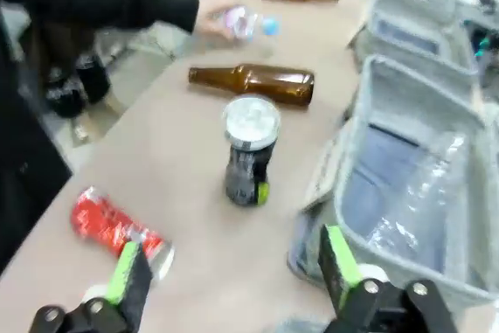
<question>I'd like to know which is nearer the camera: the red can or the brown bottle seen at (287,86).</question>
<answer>red can</answer>
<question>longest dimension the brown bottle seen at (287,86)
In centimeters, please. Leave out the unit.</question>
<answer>18.9</answer>
